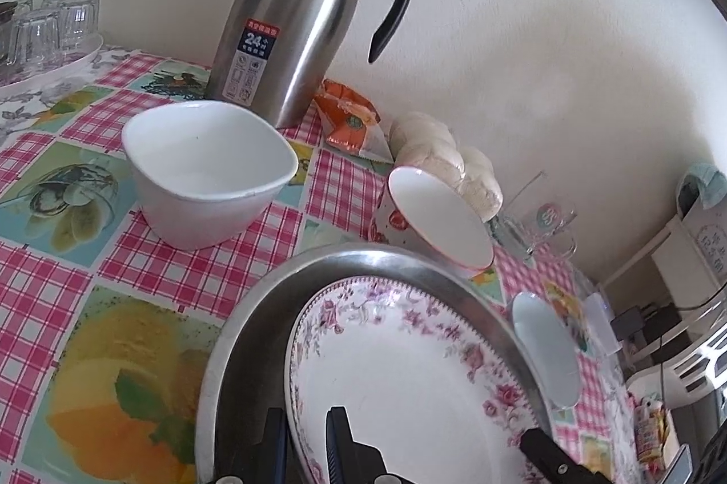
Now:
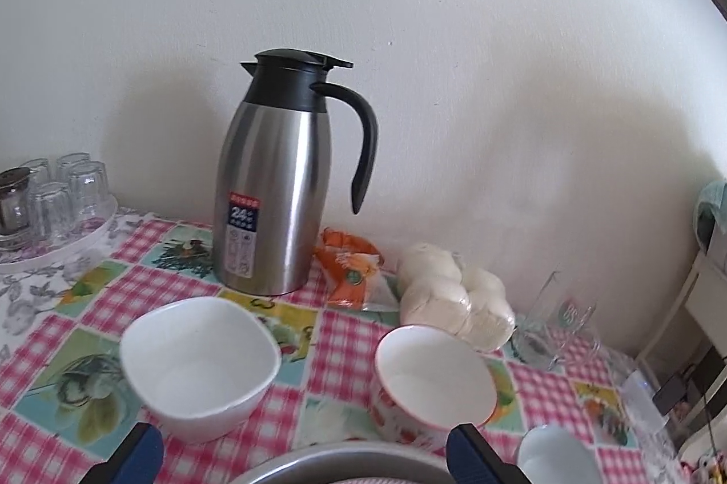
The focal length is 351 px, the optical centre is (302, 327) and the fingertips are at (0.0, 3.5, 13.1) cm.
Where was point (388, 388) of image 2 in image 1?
[401, 210]
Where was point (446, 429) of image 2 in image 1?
[455, 262]
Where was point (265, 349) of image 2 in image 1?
[283, 151]
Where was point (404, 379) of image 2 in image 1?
[415, 207]
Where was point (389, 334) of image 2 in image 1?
[399, 168]
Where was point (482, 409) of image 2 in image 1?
[482, 258]
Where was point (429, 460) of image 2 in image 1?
[450, 277]
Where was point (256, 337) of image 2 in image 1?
[272, 140]
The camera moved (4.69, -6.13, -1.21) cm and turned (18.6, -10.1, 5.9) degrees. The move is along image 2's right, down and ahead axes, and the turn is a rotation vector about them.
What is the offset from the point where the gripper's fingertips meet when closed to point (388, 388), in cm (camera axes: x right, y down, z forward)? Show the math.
Same point in image 1: (401, 210)
Lens distortion: too large to triangulate
Estimated depth: about 24.9 cm
Right of the camera: about 6.3 cm
Down from the camera: about 4.4 cm
Offset = (right, down, depth) - fingertips = (6.3, 4.4, 24.9) - (0.0, 3.5, 13.1) = (6.3, 0.9, 11.8) cm
If I closed now, would that point be between the fingertips? no
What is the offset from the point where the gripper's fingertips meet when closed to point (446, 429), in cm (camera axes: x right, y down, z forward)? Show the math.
Same point in image 1: (455, 262)
Lens distortion: significant, but it mostly cancels in the depth
Without the rotation = (455, 262) rotated by (-18.6, 10.1, -5.9) degrees = (530, 356)
Disparity in x = 530 - 446 = 84 px
Pixels from centre = 530 - 302 = 228 px
Depth = (focal length * move right - pixels from centre * move ahead) / disparity = (351 * 4.69 - 228 * (-1.21)) / 84 = (1646.19 - (-275.88)) / 84 = 1922.07 / 84 = 22.9 cm
Right of the camera: about 10.4 cm
Down from the camera: about 7.3 cm
Offset = (right, down, depth) - fingertips = (10.4, 7.3, 22.9) - (0.0, 3.5, 13.1) = (10.4, 3.8, 9.8) cm
If I closed now, would that point be between the fingertips? no
